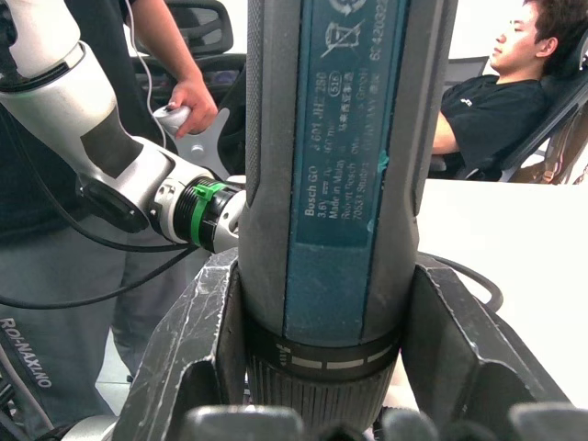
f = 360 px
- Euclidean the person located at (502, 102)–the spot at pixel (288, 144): 46.7 inches
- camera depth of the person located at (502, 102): 40.5 inches
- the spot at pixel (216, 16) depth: 42.4 inches
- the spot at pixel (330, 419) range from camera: 3.2 inches
